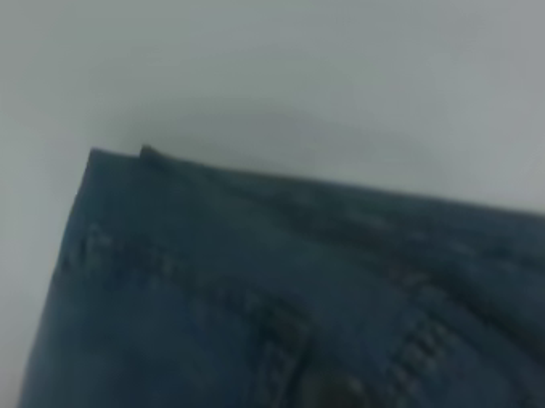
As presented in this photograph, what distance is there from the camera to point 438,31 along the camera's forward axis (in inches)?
15.53

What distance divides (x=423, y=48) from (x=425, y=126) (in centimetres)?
3.1

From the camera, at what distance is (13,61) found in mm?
470

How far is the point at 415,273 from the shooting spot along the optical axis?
1.255 feet

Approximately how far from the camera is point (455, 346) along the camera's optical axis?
366mm

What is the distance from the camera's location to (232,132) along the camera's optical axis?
16.61 inches

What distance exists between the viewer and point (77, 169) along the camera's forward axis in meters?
0.45

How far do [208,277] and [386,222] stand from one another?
7.5 cm

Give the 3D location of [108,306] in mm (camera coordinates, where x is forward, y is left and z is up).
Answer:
(414, 70, -44)

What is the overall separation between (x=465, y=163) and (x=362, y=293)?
2.50 inches

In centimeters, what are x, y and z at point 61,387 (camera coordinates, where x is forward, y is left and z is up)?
(41.4, 9.0, -7.9)

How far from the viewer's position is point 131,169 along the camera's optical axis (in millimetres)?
429

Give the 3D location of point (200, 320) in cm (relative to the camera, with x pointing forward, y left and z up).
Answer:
(39.8, 2.9, -4.7)

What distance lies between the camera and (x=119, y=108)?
0.44 metres

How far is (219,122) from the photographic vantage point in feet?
1.39

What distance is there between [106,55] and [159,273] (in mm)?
112

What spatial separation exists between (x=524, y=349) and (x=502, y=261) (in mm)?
34
